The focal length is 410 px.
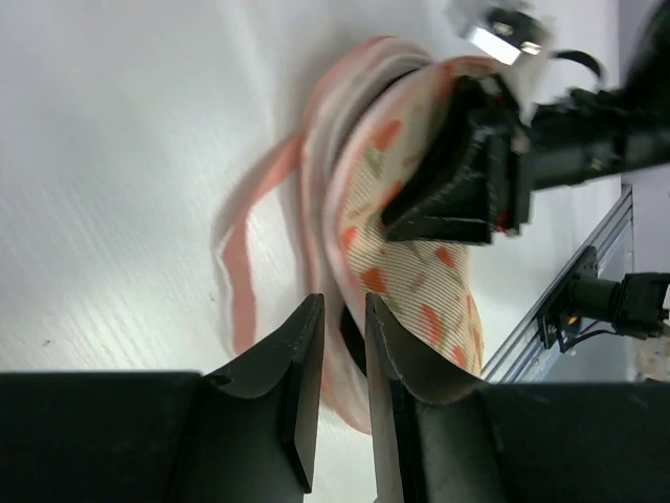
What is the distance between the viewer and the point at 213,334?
0.264m

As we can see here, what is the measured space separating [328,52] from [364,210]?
0.117m

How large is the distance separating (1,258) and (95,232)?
1.61 inches

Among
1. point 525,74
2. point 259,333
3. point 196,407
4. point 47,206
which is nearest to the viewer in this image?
point 196,407

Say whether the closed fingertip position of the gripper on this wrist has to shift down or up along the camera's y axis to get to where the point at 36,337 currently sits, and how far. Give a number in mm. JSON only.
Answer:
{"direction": "down", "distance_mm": 24}

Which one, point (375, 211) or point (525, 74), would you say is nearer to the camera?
point (525, 74)

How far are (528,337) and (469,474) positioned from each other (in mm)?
594

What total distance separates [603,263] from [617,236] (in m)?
0.072

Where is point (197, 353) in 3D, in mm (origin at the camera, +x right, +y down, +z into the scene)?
(-91, 64, 258)

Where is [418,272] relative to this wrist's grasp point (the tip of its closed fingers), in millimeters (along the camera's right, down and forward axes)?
(61, -3, 175)

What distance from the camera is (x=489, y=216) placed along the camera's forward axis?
0.919ft

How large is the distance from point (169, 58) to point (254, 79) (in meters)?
0.054

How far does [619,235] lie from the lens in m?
0.764

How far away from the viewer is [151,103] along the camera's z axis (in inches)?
8.80

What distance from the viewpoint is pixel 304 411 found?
8.1 cm

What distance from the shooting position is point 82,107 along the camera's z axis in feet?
0.667

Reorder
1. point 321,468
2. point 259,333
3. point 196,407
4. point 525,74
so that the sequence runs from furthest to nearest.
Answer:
point 321,468
point 259,333
point 525,74
point 196,407

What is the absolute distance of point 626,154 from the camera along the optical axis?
0.257 m

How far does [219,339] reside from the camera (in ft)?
0.875

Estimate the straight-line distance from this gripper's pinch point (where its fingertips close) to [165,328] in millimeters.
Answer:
144

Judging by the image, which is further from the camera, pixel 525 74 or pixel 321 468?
pixel 321 468

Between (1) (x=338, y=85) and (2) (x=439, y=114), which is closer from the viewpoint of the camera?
(1) (x=338, y=85)

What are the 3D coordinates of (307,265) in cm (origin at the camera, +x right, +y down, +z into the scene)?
(-2.5, 1.0, 30.6)

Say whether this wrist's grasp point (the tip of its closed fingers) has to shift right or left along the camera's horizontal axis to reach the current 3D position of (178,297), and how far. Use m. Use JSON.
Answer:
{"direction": "left", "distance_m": 0.099}

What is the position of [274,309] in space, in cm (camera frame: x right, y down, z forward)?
(-4.7, 4.1, 29.1)

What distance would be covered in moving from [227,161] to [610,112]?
0.790 ft

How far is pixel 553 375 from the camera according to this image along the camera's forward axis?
0.630 m
